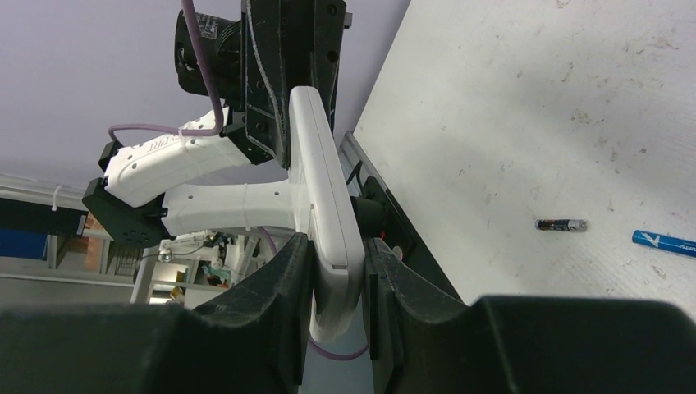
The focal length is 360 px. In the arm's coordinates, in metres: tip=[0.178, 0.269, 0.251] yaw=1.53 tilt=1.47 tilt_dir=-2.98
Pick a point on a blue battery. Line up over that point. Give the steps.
Blue battery: pixel (682, 246)
Going straight down, the gripper lands at: (651, 293)
Error right in the picture ≈ 0.030 m
Error up in the picture ≈ 0.024 m
Picture right, in the arm's axes = (cos(yaw), sin(yaw)) = (cos(1.53), sin(1.53)) = (0.041, 0.999)
Picture up, in the arm's axes = (-sin(yaw), cos(yaw)) = (-0.999, 0.041)
Move = error right * picture right + error up * picture up = 0.030 * (0.041, 0.999) + 0.024 * (-0.999, 0.041) = (-0.023, 0.031) m
Goal = tip + move = (0.178, 0.269) + (-0.023, 0.031) = (0.155, 0.300) m
Distance to move = sqrt((-0.023)^2 + 0.031^2) = 0.039 m
Lined up before moving (within 0.02 m)? 0.039 >= 0.02, so no
